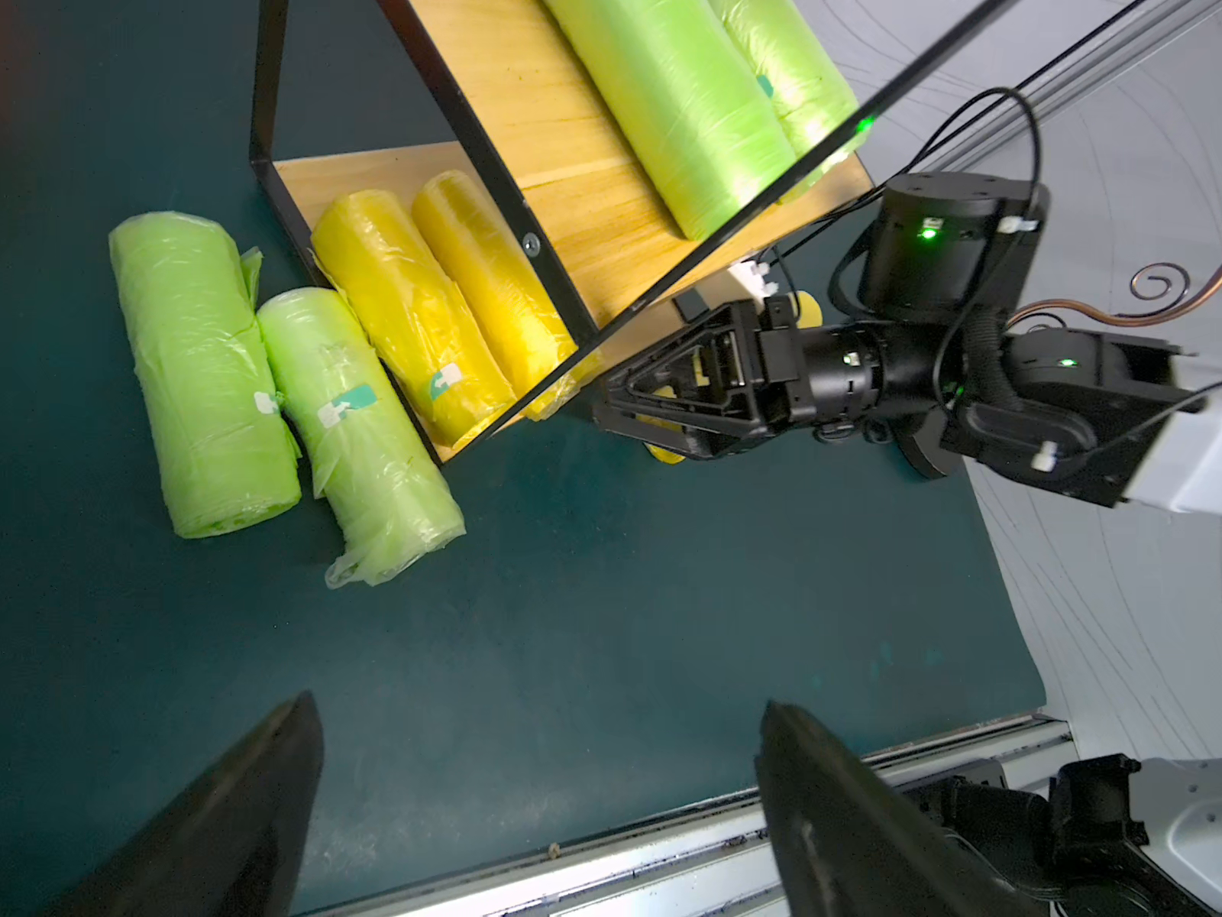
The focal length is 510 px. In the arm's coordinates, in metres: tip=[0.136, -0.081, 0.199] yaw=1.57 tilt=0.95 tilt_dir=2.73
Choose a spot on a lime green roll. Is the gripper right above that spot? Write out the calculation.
Lime green roll: pixel (379, 479)
Where the gripper would land: (347, 688)
Error right in the image ≈ -0.006 m (measured parallel to the ground, though from here the point appears right of the landing spot)
Error up in the image ≈ 0.086 m
Image right, in the arm's axes = (cos(yaw), sin(yaw)) = (cos(1.57), sin(1.57)) = (0.001, 1.000)
Image up, in the arm's axes = (-sin(yaw), cos(yaw)) = (-1.000, 0.001)
Move = error right · image right + error up · image up = -0.006 · (0.001, 1.000) + 0.086 · (-1.000, 0.001) = (-0.086, -0.006) m
Goal = tip + move = (0.136, -0.081) + (-0.086, -0.006) = (0.050, -0.087) m
Length of the move = √((-0.086)² + (-0.006)²) = 0.086 m
Lined up (within 0.02 m)? 0.086 ≥ 0.02, so no
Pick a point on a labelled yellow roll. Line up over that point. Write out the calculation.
Labelled yellow roll: pixel (374, 256)
Where the gripper would land: (347, 688)
Error right in the image ≈ -0.022 m (measured parallel to the ground, though from here the point appears right of the landing spot)
Error up in the image ≈ 0.192 m
Image right, in the arm's axes = (cos(yaw), sin(yaw)) = (cos(1.57), sin(1.57)) = (0.001, 1.000)
Image up, in the arm's axes = (-sin(yaw), cos(yaw)) = (-1.000, 0.001)
Move = error right · image right + error up · image up = -0.022 · (0.001, 1.000) + 0.192 · (-1.000, 0.001) = (-0.192, -0.022) m
Goal = tip + move = (0.136, -0.081) + (-0.192, -0.022) = (-0.056, -0.103) m
Length of the move = √((-0.192)² + (-0.022)²) = 0.193 m
Already lined up (within 0.02 m)? 0.193 ≥ 0.02, so no
